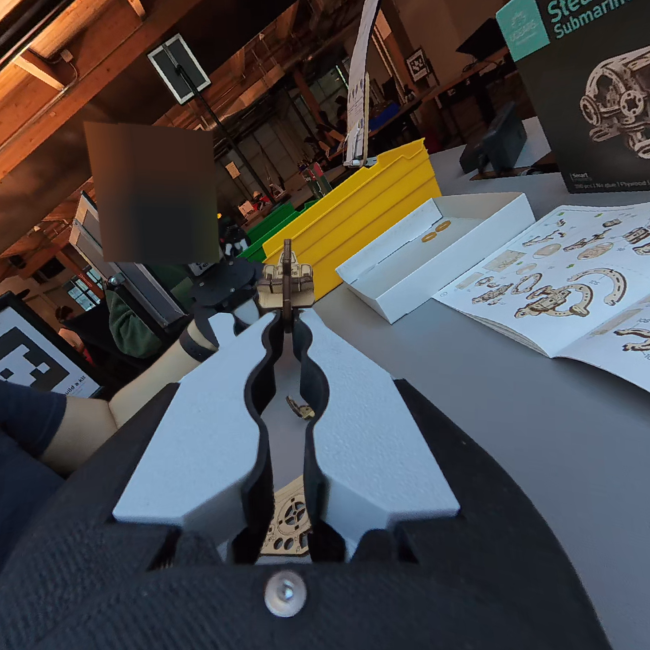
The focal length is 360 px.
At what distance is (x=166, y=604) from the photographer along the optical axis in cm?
4.5

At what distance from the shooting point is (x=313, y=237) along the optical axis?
529 millimetres

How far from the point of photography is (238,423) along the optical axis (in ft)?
0.26

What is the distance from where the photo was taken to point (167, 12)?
4.16 metres

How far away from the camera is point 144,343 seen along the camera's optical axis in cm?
98.3

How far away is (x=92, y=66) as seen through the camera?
414.4 cm

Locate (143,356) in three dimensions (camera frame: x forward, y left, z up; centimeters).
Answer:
(103.4, 55.9, -10.1)

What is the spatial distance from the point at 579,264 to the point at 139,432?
11.63 inches

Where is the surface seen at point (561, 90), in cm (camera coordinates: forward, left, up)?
(31.2, -18.2, 18.1)

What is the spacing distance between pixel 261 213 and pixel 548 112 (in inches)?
143.27

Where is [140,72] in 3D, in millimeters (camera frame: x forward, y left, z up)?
(4286, 2250, 3002)

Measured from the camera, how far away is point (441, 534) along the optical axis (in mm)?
61

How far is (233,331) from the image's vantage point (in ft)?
1.11

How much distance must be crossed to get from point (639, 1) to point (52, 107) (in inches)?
228.08

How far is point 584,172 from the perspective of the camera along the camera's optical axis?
1.144 ft

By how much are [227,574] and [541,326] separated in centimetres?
24.3

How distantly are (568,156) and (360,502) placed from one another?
1.299 feet

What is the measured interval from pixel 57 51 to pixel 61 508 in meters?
5.88
